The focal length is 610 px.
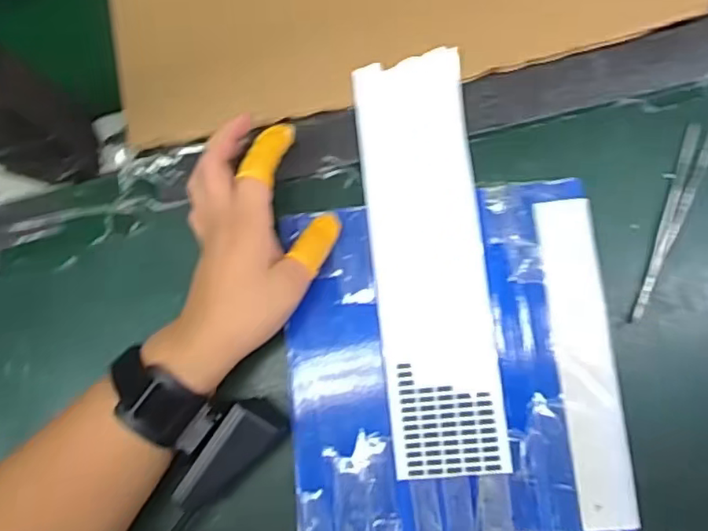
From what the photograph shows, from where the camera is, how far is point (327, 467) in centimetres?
36.5

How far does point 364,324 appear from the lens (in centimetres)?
37.9

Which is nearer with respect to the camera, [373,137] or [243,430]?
[243,430]

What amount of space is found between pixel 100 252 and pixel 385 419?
0.22m

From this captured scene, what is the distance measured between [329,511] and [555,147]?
0.26 metres

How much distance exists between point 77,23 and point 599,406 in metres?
0.60

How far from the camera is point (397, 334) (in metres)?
0.37

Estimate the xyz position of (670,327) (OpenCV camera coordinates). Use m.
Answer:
(0.188, 0.037, 0.370)

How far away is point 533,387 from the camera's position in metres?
0.36

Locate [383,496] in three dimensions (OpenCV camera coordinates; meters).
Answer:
(0.017, 0.137, 0.359)

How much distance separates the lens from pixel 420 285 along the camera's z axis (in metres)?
0.38

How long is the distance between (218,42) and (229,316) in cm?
19.6

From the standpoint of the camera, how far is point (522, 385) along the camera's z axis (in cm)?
36.1

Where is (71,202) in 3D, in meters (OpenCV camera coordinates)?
(-0.197, -0.044, 0.416)

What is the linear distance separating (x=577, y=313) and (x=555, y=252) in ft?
0.12

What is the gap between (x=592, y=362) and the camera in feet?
1.19

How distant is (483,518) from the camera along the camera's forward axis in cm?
35.1

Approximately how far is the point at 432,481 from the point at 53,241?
11.75 inches

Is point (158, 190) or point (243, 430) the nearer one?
point (243, 430)

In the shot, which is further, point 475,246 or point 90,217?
point 90,217

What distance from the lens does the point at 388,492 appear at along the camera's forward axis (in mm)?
358
